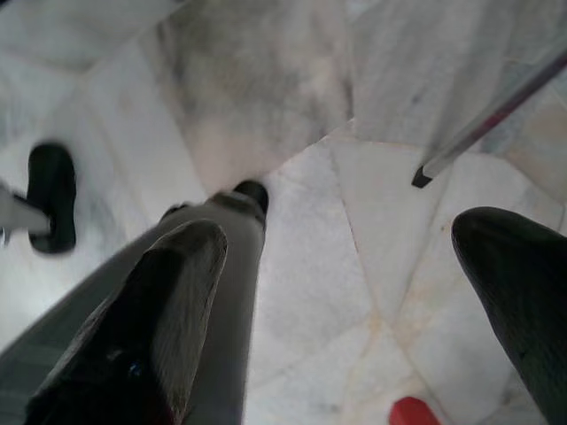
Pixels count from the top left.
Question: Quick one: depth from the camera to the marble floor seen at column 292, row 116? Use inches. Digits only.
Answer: 22.9

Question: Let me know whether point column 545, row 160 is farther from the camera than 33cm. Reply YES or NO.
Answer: YES.

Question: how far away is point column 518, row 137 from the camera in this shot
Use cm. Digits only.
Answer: 61.4

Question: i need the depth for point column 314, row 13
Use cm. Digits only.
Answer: 55.7

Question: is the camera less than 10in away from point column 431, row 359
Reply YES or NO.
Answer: NO.

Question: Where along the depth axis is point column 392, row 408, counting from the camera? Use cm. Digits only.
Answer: 68.4

